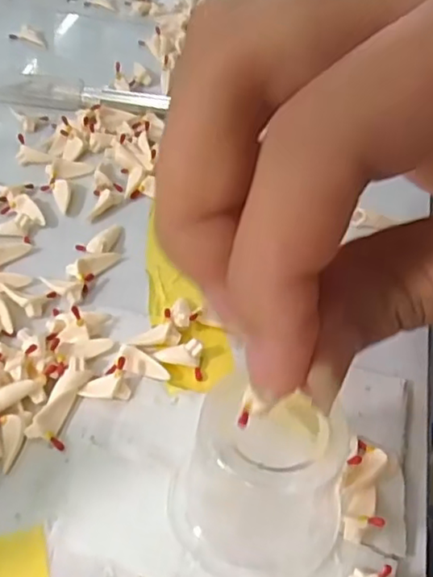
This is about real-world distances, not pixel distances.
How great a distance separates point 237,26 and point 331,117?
0.075 ft

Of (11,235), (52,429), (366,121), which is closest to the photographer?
(366,121)

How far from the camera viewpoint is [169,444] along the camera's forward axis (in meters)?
0.145

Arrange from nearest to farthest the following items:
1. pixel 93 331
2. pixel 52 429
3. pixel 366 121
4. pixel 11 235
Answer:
1. pixel 366 121
2. pixel 52 429
3. pixel 93 331
4. pixel 11 235

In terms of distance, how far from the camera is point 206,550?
0.416ft

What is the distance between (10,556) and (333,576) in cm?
6.9

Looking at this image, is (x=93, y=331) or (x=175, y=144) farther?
(x=93, y=331)

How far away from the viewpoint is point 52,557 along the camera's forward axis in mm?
128

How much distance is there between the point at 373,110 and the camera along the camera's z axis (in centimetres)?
8.5

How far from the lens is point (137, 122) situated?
0.770 ft

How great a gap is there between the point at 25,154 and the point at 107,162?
0.029m

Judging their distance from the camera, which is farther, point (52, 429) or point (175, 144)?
point (52, 429)

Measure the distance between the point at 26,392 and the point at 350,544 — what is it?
0.281 ft

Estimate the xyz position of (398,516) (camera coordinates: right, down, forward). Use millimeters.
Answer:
(41, 52, 138)

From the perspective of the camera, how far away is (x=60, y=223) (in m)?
0.202

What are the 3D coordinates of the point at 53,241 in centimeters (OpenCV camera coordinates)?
(-5.3, -1.5, 19.6)

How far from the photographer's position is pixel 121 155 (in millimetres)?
221

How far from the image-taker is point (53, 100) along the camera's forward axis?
0.792ft

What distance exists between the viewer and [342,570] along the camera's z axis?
0.419 ft

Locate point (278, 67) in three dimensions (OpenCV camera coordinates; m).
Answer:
(0.010, -0.035, 0.097)

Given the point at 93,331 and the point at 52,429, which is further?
the point at 93,331

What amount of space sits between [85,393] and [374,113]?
103 millimetres

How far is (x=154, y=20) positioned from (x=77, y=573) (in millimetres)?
252
